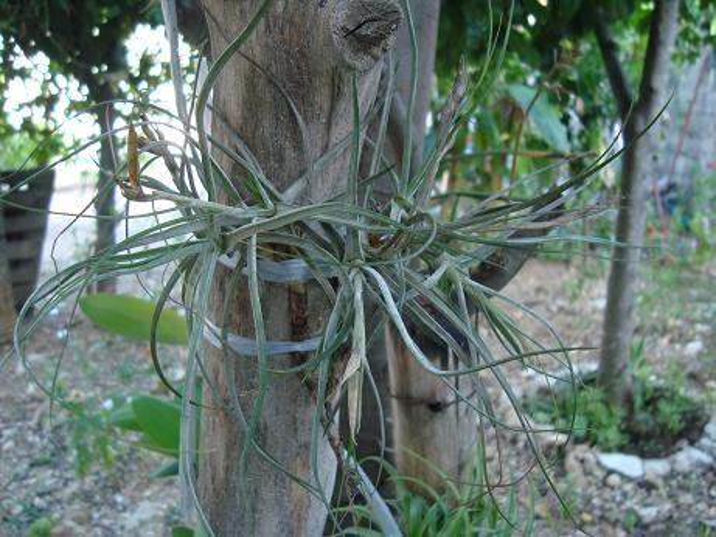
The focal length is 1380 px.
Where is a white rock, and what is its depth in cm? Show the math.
Position in the image: (623, 464)
Edge pixels: (597, 457), (643, 471)
Apparent size = √((643 - 597)² + (471 - 457)²) = 48 px
True size ≈ 17.5 cm
Depth = focal length · true size / apparent size = 1380 · 17.5 / 48 = 503.1 cm
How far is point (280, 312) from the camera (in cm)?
312.5
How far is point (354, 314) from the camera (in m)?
2.951
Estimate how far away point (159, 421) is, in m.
3.962
